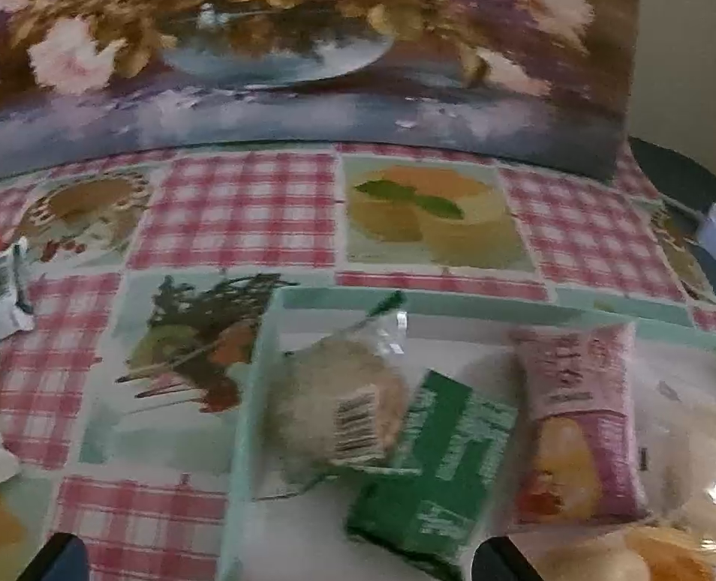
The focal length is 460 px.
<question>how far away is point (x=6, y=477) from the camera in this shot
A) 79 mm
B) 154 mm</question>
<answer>B)</answer>
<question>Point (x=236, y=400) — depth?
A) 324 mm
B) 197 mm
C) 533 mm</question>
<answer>B)</answer>
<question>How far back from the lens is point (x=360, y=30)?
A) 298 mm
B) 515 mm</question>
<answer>A)</answer>
